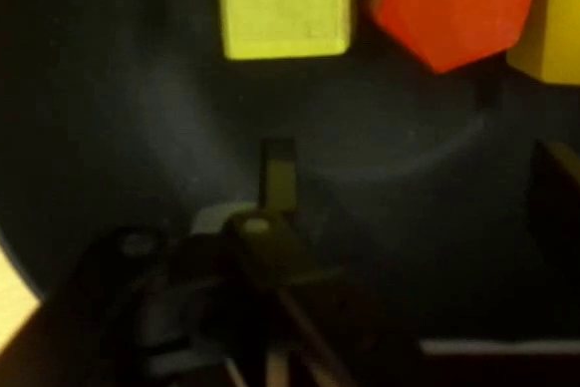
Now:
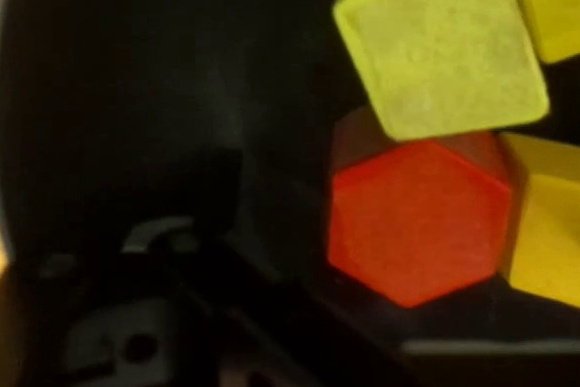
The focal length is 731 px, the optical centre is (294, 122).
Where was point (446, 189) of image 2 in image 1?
moved
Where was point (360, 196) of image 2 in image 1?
moved
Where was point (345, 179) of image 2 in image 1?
moved
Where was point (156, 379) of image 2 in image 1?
on the gripper
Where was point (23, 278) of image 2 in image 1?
on the gripper
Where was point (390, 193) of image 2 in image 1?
moved
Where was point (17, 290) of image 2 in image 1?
on the gripper
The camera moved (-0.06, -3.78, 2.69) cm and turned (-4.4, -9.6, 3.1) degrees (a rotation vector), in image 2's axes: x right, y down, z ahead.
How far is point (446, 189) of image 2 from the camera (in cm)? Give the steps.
Match in image 1: it moved, so can't triangulate
Depth by eye: about 13.1 cm
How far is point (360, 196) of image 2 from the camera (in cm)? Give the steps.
Match in image 1: it moved, so can't triangulate
Depth by eye: about 13.2 cm
